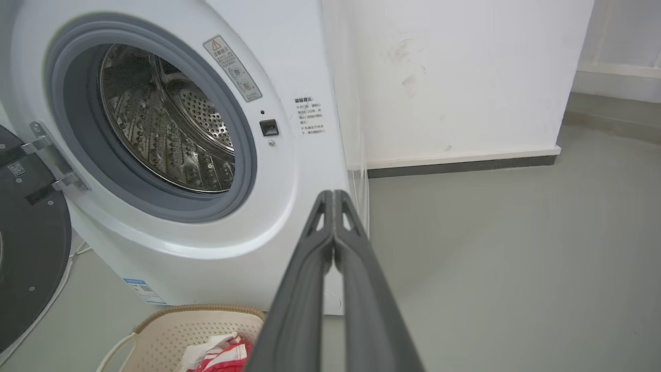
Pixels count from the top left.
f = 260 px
The distance between the lens and the wall located at (454, 77) is 79.0 cm.
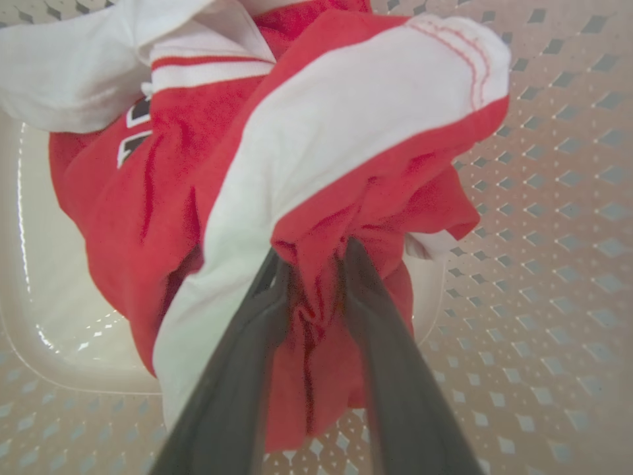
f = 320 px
The distance between the lens and the surface at (566, 198) is 12.8 cm.
